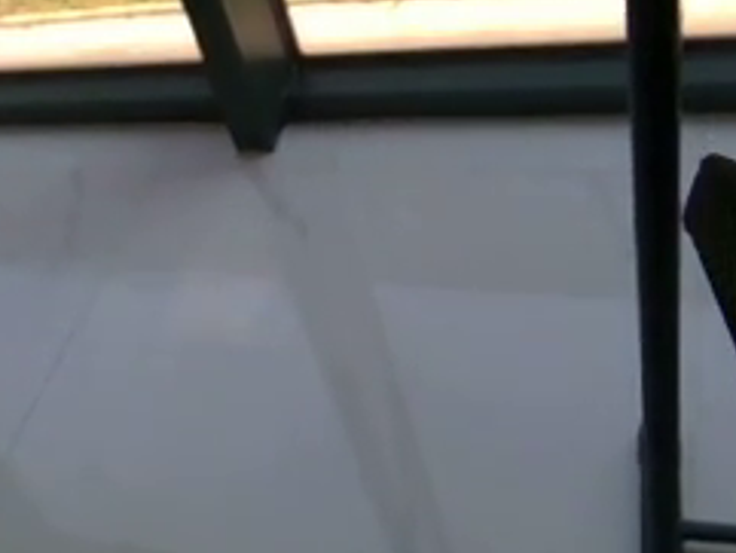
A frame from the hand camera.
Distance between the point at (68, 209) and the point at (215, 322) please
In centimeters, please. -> 13.8 cm or so.
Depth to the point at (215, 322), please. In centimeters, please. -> 48.6 cm.
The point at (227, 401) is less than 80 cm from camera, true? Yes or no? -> yes
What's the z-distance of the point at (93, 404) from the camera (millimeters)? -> 466 mm from the camera.
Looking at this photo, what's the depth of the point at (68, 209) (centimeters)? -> It's about 56.1 cm away.
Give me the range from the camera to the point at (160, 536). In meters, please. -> Depth: 0.416 m.
